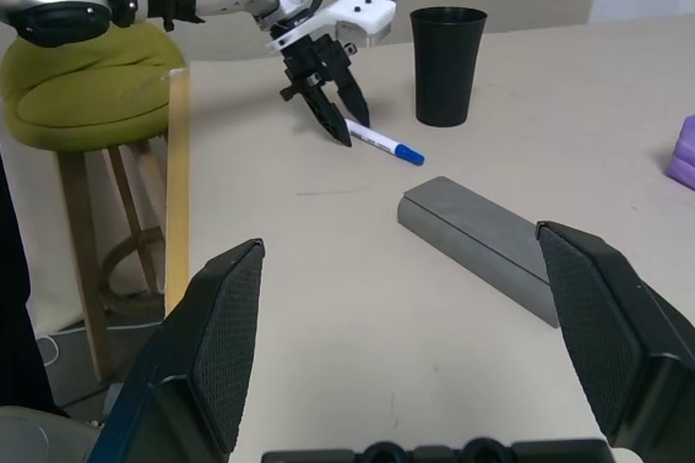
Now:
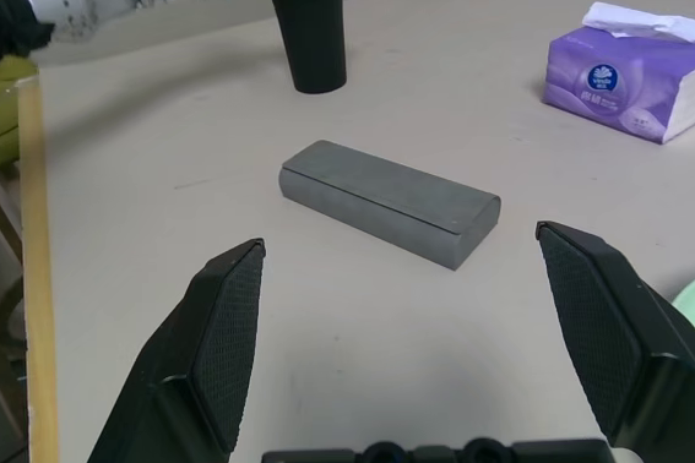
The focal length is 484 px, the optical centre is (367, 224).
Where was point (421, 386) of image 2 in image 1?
[513, 433]
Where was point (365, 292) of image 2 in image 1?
[468, 331]
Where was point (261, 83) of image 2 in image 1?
[385, 108]
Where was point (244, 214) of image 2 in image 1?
[361, 233]
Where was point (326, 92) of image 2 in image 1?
[446, 127]
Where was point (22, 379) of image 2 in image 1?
[111, 329]
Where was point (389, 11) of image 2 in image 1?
[515, 54]
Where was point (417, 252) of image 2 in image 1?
[521, 303]
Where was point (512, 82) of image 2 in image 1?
[635, 148]
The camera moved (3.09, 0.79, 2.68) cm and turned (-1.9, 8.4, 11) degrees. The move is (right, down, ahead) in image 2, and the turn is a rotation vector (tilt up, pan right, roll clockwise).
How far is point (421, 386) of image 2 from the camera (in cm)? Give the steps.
In image 1: (513, 433)
Lens distortion: small
Without the rotation = (513, 433) rotated by (1.9, -8.4, -11) degrees = (471, 384)
Shift in x = 471 - 421 = 50 px
Pixels from centre = 471 - 367 = 104 px
Depth = (focal length · move right - pixels from centre · move ahead) / shift = (484 · 3.09 - 104 · 2.68) / 50 = (1495.56 - 278.72) / 50 = 1216.84 / 50 = 24.3 cm
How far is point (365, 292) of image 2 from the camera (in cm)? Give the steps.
In image 1: (468, 331)
Lens distortion: small
Without the rotation = (468, 331) rotated by (1.9, -8.4, -11) degrees = (412, 298)
Shift in x = 412 - 365 = 47 px
Pixels from centre = 412 - 367 = 45 px
Depth = (focal length · move right - pixels from centre · move ahead) / shift = (484 · 3.09 - 45 · 2.68) / 47 = (1495.56 - 120.6) / 47 = 1374.96 / 47 = 29.3 cm
